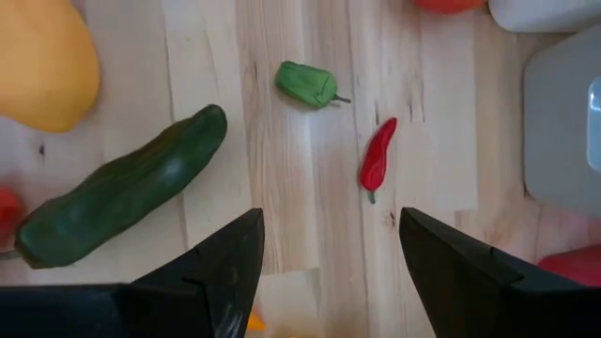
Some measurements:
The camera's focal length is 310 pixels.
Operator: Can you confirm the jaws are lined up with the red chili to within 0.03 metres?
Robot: No.
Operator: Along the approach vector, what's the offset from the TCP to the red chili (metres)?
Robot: About 0.107 metres.
